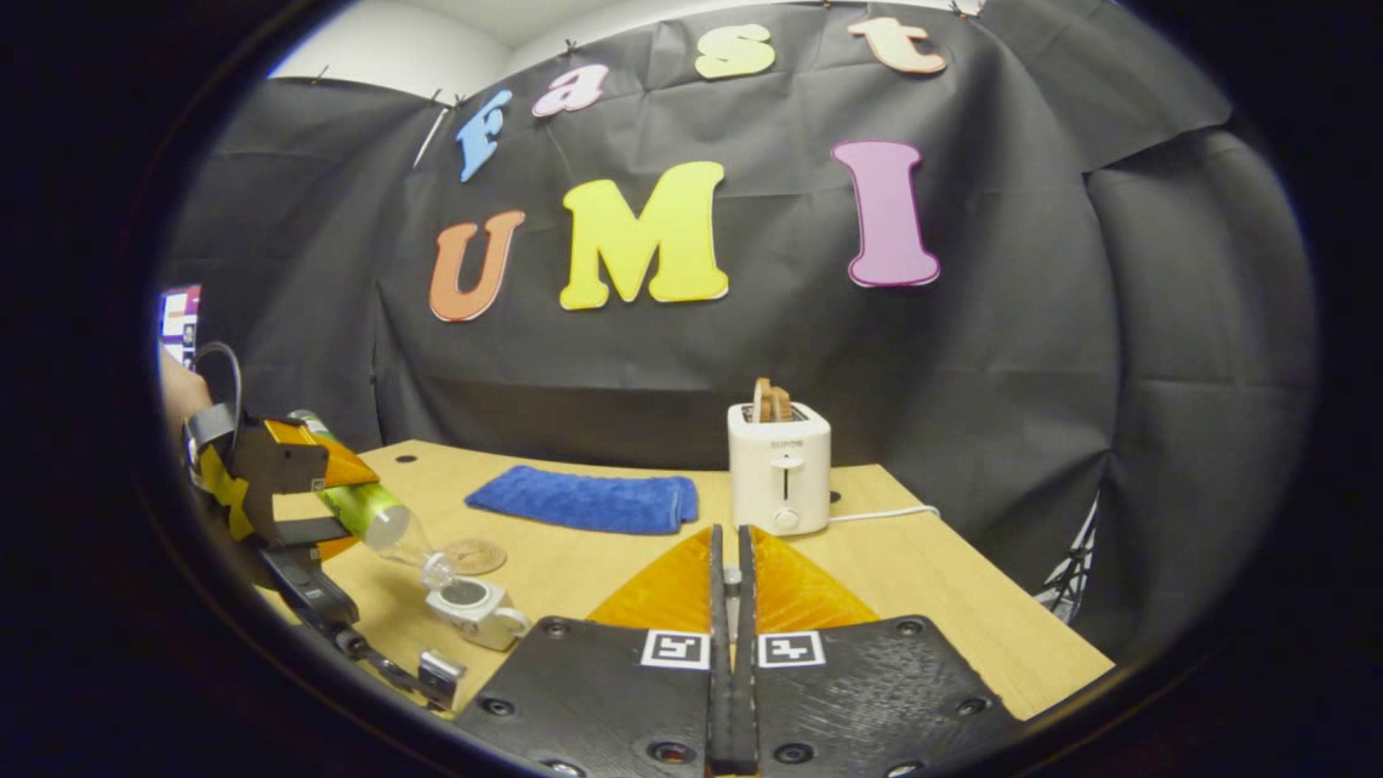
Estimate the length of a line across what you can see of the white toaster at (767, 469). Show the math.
Actual size: about 11.2 cm
Edges: (730, 469), (829, 469)
Size in pixels = 829 - 730 = 99 px
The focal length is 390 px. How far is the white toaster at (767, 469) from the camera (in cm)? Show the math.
Distance = focal length * actual size / size in pixels = 390 * 11.2 / 99 = 44.1 cm
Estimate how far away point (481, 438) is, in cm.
72.4
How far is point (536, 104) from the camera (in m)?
0.77
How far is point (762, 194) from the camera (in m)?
0.63
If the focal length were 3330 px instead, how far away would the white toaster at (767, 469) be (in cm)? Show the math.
Distance = focal length * actual size / size in pixels = 3330 * 11.2 / 99 = 376.7 cm
